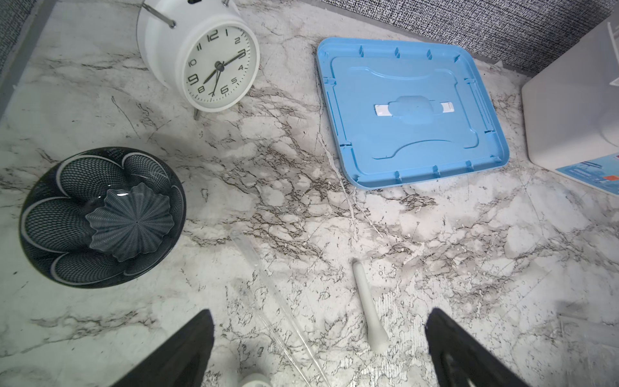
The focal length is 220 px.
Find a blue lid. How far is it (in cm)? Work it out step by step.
Position in the image: (416, 126)
Edge pixels: (400, 41), (426, 179)
Size in pixels = sqrt((426 - 400)**2 + (179 - 41)**2) = 140 px
Real size ~ 24.6 cm
Depth = focal length * real size / size in pixels = 220 * 24.6 / 140 = 38.7 cm
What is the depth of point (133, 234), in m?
0.221
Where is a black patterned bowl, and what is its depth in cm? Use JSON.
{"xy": [102, 221], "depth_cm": 21.3}
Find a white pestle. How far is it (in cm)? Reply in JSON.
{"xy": [377, 335], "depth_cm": 25.6}
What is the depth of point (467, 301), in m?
0.319
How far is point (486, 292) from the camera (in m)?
0.330
